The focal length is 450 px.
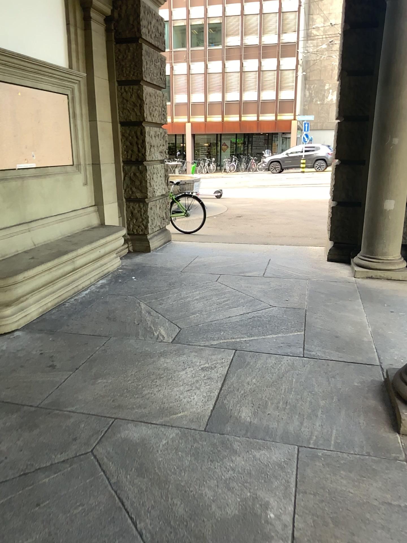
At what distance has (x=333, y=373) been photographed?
9.70 feet

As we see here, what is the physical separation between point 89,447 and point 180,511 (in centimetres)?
62

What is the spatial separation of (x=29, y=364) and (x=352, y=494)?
2.16 metres

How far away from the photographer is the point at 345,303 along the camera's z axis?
167 inches

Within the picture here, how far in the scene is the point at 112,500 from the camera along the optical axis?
1892mm

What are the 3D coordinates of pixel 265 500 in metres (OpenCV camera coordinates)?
(0.26, 0.99, 1.90)

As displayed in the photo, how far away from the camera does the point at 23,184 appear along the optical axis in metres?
4.30

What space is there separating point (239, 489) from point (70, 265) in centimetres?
298

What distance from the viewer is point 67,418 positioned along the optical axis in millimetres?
2467

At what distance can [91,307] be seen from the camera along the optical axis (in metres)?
4.13

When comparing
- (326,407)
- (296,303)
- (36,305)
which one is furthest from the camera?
(296,303)

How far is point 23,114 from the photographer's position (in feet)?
14.0

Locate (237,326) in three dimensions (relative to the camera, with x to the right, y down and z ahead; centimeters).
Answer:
(29, 50, 371)

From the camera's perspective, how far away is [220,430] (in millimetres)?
2369

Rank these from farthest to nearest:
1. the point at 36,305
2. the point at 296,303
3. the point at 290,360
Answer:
the point at 296,303
the point at 36,305
the point at 290,360

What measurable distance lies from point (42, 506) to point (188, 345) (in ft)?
5.40

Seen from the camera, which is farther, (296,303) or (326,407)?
(296,303)

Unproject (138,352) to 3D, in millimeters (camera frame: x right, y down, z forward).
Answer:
(-467, 623, 3256)

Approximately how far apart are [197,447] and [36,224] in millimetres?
3028

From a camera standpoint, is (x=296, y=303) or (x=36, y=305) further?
(x=296, y=303)

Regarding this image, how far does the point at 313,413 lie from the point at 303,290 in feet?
7.16

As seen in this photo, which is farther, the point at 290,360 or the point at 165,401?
the point at 290,360

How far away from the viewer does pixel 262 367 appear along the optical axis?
305cm
